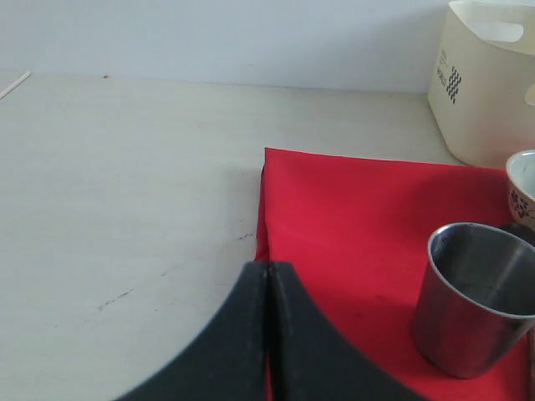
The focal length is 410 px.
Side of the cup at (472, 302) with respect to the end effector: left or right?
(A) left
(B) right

B

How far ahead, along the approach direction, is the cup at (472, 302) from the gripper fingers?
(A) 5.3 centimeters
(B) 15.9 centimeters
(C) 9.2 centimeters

C

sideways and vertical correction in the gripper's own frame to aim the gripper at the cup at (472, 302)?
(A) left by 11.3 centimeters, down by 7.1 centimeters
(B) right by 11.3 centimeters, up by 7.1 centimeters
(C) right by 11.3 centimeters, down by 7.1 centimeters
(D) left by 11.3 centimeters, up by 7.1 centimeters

C

